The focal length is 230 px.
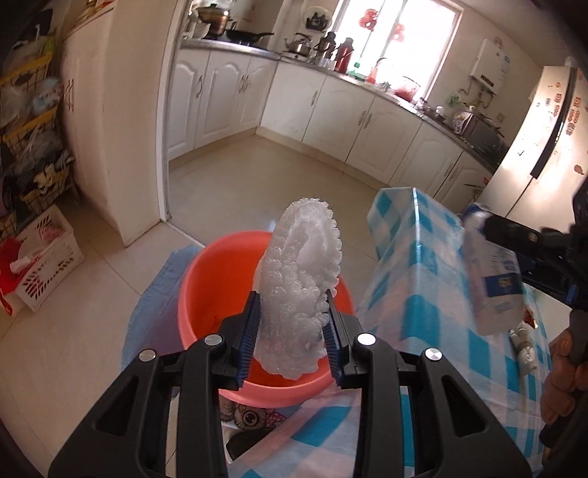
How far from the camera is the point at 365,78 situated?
1686 millimetres

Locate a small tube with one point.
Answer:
(526,346)

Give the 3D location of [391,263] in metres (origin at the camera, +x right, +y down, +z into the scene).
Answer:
(0.157, 0.036, 0.328)

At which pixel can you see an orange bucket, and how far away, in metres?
(206,279), 0.273 metres

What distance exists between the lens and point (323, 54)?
1.508 meters

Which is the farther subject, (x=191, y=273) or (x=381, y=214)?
(x=381, y=214)

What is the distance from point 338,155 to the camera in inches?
69.17

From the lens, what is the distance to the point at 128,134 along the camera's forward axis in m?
0.525

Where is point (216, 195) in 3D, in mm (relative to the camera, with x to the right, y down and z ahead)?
(-401, -242, 1152)

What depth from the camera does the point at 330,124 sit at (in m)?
1.615

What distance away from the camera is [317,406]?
0.199 m

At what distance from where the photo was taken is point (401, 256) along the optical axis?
304 mm

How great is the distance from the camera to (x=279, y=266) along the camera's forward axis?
0.118 metres

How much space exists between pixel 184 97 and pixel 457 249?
1.281 metres

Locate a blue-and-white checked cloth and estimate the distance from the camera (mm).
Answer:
[423, 279], 237 mm

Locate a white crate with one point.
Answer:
[48,257]

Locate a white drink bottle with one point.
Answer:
(493, 287)

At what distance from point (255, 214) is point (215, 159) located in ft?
1.937

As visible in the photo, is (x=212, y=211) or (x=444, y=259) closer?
(x=444, y=259)

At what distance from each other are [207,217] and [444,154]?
5.658ft

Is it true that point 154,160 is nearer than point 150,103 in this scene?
No

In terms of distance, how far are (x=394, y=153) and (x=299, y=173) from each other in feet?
2.563

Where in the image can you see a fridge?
(544, 140)
